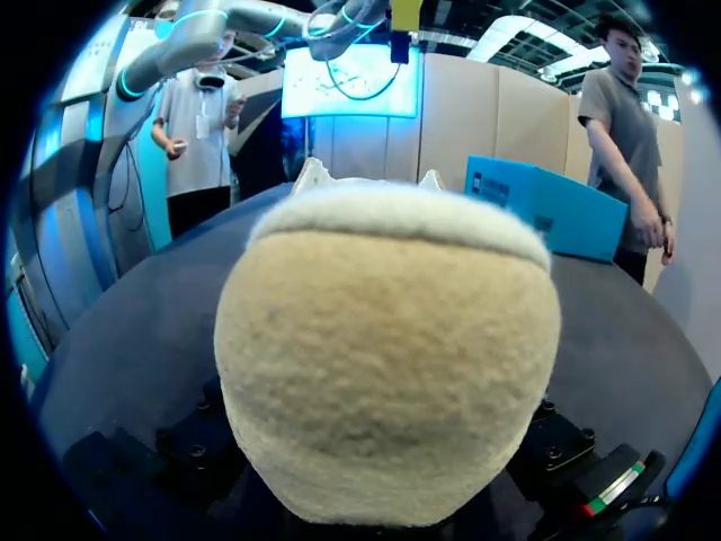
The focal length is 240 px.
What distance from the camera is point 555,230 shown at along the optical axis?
32.2cm

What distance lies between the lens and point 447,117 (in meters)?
1.57

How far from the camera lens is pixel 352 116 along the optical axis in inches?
64.54

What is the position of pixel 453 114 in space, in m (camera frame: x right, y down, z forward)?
(0.634, -1.343, 1.550)

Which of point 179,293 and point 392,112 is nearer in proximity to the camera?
point 179,293

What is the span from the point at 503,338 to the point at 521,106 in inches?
93.22

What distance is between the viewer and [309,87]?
1.34 m

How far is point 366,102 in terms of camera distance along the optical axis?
1431 millimetres

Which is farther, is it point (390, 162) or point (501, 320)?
point (390, 162)

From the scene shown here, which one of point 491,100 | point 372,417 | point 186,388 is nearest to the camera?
point 372,417

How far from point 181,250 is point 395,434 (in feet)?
1.38

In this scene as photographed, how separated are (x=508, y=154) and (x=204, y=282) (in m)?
2.23

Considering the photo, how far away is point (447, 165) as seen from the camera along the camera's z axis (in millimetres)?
1787

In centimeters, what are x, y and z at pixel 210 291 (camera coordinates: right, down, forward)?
(-17.6, 1.5, 20.6)

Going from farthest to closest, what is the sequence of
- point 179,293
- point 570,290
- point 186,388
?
1. point 570,290
2. point 179,293
3. point 186,388

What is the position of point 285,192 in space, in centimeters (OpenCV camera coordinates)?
(-28.9, -27.0, 68.1)

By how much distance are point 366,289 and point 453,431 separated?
3.2 cm

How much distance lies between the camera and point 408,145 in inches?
68.57

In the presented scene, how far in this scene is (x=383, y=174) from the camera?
6.182 ft

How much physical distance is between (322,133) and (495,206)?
183.6 centimetres

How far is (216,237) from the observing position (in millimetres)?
340

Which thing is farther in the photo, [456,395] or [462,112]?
[462,112]

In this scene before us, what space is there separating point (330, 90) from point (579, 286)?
192.9 cm
